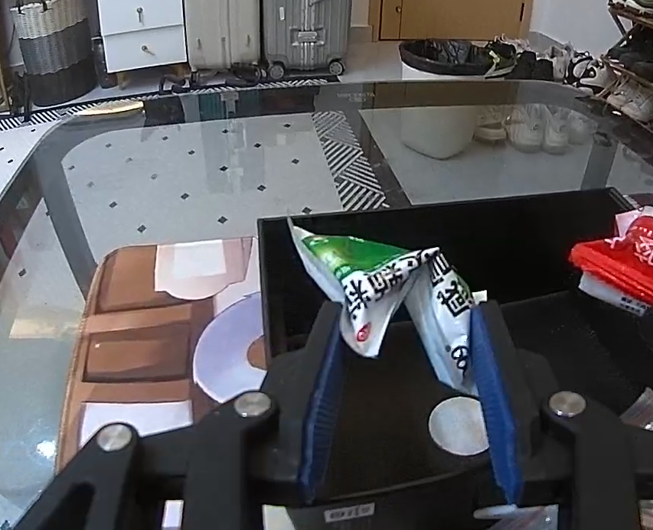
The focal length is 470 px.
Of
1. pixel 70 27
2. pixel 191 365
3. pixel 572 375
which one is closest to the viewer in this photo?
pixel 572 375

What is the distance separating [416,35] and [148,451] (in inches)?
98.87

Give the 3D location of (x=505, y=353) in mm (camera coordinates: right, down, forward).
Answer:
(38, 20, 96)

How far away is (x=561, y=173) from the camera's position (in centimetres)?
37.5

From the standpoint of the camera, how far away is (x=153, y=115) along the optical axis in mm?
470

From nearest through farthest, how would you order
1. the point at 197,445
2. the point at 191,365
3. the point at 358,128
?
the point at 197,445
the point at 191,365
the point at 358,128

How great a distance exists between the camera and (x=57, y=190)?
0.357 m

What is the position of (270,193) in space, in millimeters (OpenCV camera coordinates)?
(-43, -53, 350)

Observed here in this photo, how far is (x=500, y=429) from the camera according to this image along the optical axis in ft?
0.261

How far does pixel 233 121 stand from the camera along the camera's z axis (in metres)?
0.450

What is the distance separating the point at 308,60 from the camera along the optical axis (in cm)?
172.6

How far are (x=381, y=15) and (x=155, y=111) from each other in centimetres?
202.3

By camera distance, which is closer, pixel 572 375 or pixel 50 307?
pixel 572 375

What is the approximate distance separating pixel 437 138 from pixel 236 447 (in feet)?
1.326

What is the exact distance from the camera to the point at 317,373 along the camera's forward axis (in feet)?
0.312

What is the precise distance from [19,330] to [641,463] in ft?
0.974

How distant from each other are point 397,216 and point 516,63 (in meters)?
1.932

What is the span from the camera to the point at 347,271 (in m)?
0.126

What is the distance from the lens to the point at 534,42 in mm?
2138

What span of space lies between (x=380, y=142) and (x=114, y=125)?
0.926 ft

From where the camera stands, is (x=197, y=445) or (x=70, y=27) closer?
(x=197, y=445)

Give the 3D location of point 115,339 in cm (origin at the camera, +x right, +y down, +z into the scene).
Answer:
(-11.5, 4.3, 23.6)

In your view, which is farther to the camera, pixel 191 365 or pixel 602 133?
pixel 602 133
